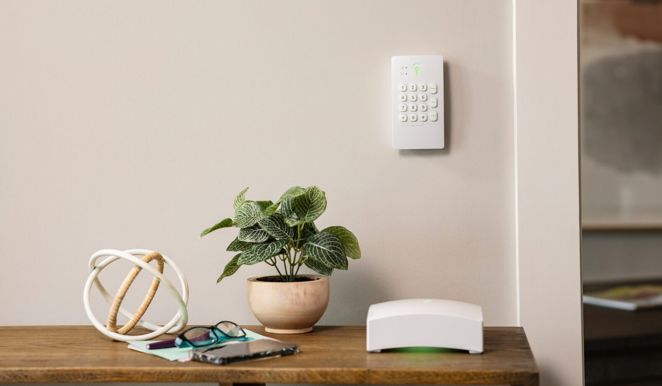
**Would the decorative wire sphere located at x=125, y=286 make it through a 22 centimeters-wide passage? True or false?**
true

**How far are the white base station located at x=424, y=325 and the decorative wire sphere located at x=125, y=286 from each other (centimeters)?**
43.1 centimeters

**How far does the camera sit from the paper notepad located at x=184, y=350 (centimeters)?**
82.1 centimeters

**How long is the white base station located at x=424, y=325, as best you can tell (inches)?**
6.1 inches

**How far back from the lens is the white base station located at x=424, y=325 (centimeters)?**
79.6 centimeters

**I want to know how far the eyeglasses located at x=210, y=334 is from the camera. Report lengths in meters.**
0.855 meters

